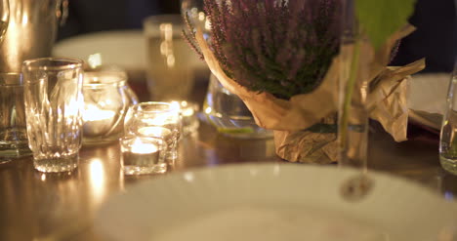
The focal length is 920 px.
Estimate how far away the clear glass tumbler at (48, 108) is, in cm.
95.7
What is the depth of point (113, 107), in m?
1.08
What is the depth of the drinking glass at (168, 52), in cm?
158.2
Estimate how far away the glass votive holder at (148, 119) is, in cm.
102.6
